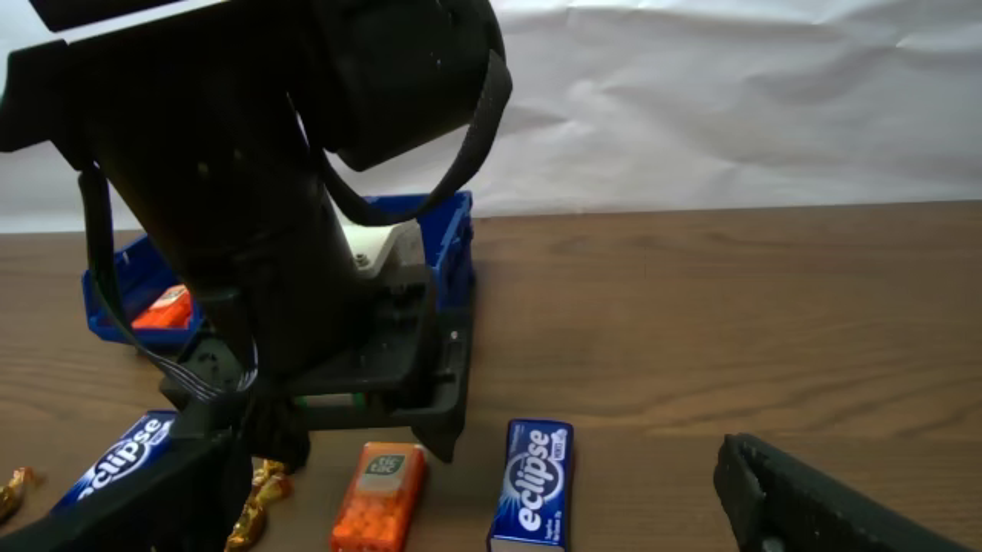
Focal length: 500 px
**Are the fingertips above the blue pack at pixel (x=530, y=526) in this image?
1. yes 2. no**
1

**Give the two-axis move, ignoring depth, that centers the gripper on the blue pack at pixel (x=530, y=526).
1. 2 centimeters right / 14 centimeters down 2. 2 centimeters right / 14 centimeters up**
1

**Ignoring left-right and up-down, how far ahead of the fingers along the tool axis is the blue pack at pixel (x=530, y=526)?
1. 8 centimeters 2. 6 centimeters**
1

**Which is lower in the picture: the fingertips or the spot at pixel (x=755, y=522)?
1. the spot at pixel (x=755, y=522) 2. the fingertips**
1

